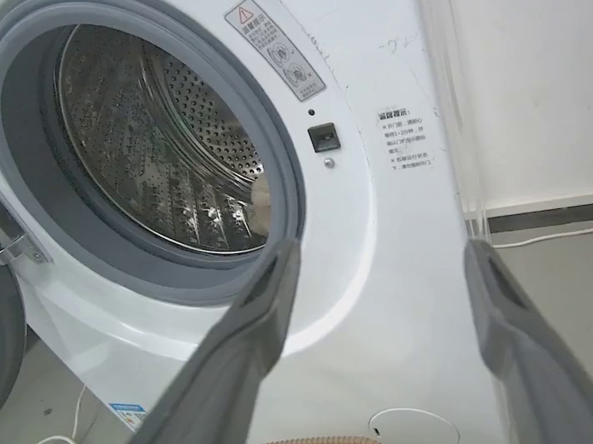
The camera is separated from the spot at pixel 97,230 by 54.7 cm.
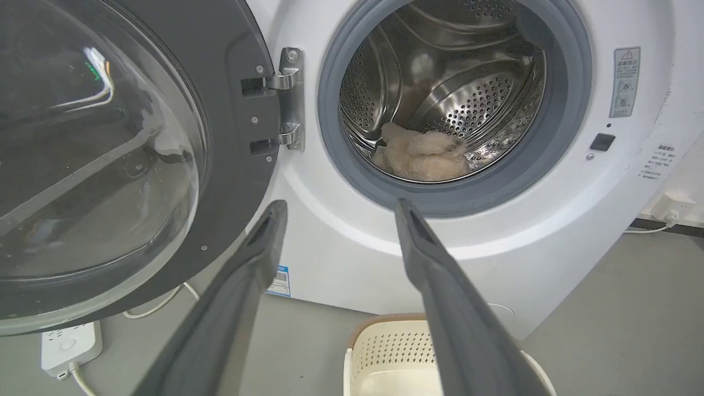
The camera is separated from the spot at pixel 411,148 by 58.8 cm.
